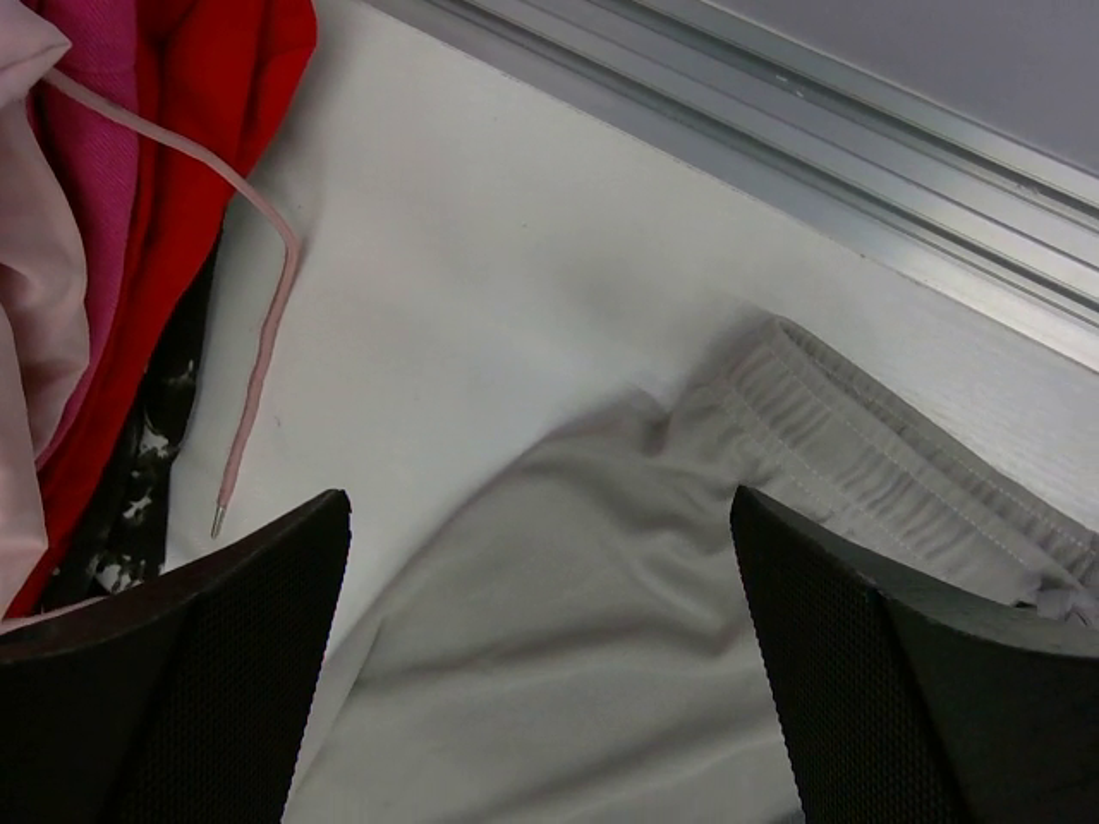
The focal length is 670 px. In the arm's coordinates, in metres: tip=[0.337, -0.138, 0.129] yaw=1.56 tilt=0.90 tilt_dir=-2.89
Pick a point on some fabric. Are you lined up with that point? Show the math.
Fabric: pixel (567, 601)
Spot straight below the gripper: (629, 465)
Error right in the image ~ -0.025 m
Error up in the image ~ -0.054 m
Image right, in the arm's axes = (cos(yaw), sin(yaw)) = (cos(1.56), sin(1.56)) = (0.011, 1.000)
Image up, in the arm's axes = (-sin(yaw), cos(yaw)) = (-1.000, 0.011)
Move = error right * image right + error up * image up = -0.025 * (0.011, 1.000) + (-0.054) * (-1.000, 0.011) = (0.054, -0.026) m
Target = tip + move = (0.337, -0.138) + (0.054, -0.026) = (0.391, -0.164) m
Length of the move = sqrt(0.054**2 + (-0.026)**2) = 0.060 m
Lined up (within 0.02 m)? 0.060 >= 0.02, so no
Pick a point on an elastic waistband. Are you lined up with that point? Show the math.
Elastic waistband: pixel (893, 464)
Spot straight below the gripper: (629, 465)
Error right in the image ~ 0.090 m
Error up in the image ~ 0.003 m
Image right, in the arm's axes = (cos(yaw), sin(yaw)) = (cos(1.56), sin(1.56)) = (0.011, 1.000)
Image up, in the arm's axes = (-sin(yaw), cos(yaw)) = (-1.000, 0.011)
Move = error right * image right + error up * image up = 0.090 * (0.011, 1.000) + 0.003 * (-1.000, 0.011) = (-0.002, 0.090) m
Target = tip + move = (0.337, -0.138) + (-0.002, 0.090) = (0.335, -0.048) m
Length of the move = sqrt((-0.002)**2 + 0.090**2) = 0.090 m
Lined up (within 0.02 m)? 0.090 >= 0.02, so no
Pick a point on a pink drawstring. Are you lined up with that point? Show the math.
Pink drawstring: pixel (265, 344)
Spot straight below the gripper: (629, 465)
Error right in the image ~ -0.168 m
Error up in the image ~ 0.052 m
Image right, in the arm's axes = (cos(yaw), sin(yaw)) = (cos(1.56), sin(1.56)) = (0.011, 1.000)
Image up, in the arm's axes = (-sin(yaw), cos(yaw)) = (-1.000, 0.011)
Move = error right * image right + error up * image up = -0.168 * (0.011, 1.000) + 0.052 * (-1.000, 0.011) = (-0.054, -0.167) m
Target = tip + move = (0.337, -0.138) + (-0.054, -0.167) = (0.283, -0.305) m
Length of the move = sqrt((-0.054)**2 + (-0.167)**2) = 0.176 m
Lined up (within 0.02 m)? 0.176 >= 0.02, so no
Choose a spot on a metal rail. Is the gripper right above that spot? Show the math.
Metal rail: pixel (807, 121)
Spot straight below the gripper: (629, 465)
Error right in the image ~ 0.067 m
Error up in the image ~ 0.135 m
Image right, in the arm's axes = (cos(yaw), sin(yaw)) = (cos(1.56), sin(1.56)) = (0.011, 1.000)
Image up, in the arm's axes = (-sin(yaw), cos(yaw)) = (-1.000, 0.011)
Move = error right * image right + error up * image up = 0.067 * (0.011, 1.000) + 0.135 * (-1.000, 0.011) = (-0.134, 0.068) m
Target = tip + move = (0.337, -0.138) + (-0.134, 0.068) = (0.203, -0.070) m
Length of the move = sqrt((-0.134)**2 + 0.068**2) = 0.150 m
Lined up (within 0.02 m)? 0.150 >= 0.02, so no
